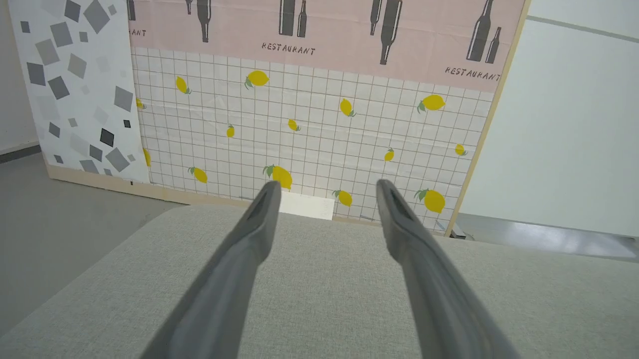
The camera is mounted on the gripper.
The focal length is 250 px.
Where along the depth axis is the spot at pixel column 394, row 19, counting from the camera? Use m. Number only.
0.736
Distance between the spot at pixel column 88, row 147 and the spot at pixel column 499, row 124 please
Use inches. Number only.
68.3
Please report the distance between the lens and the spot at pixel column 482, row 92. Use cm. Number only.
78.0
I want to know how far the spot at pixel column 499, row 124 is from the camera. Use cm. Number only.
96.2
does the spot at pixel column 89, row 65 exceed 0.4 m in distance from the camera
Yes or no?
Yes
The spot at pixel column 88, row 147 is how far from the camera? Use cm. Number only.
102.3
